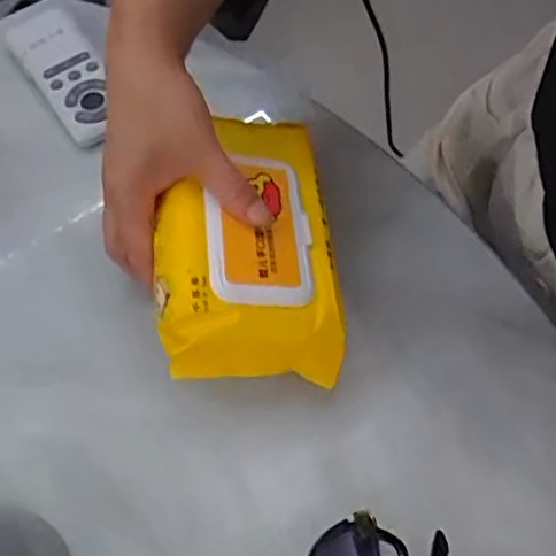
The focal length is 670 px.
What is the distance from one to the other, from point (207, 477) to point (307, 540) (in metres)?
0.07

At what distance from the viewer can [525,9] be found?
0.61 metres

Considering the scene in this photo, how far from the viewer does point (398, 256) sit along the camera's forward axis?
444 millimetres

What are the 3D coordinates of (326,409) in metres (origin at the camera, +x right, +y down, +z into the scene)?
(0.030, 0.080, 0.413)

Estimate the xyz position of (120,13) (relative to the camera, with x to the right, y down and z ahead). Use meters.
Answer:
(-0.085, -0.143, 0.350)

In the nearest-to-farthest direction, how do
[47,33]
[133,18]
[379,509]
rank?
[133,18], [379,509], [47,33]

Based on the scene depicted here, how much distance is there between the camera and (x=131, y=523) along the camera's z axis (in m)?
0.39

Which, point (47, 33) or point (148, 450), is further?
point (47, 33)

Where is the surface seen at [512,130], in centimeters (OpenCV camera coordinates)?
(18.2, -11.5, 52.2)

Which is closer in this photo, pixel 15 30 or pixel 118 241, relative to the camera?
pixel 118 241

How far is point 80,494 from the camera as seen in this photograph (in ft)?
1.28

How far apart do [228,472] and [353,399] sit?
0.09m

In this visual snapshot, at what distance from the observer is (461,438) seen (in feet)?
1.35

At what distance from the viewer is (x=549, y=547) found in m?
0.38

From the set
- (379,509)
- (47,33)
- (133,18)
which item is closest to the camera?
(133,18)

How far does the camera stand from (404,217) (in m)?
0.46

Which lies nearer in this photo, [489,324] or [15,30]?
[489,324]

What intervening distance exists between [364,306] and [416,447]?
0.09 m

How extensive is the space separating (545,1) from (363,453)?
44.9cm

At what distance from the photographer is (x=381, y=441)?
40.9 centimetres

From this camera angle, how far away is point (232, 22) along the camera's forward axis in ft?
1.40

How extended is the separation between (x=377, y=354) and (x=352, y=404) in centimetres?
3.5
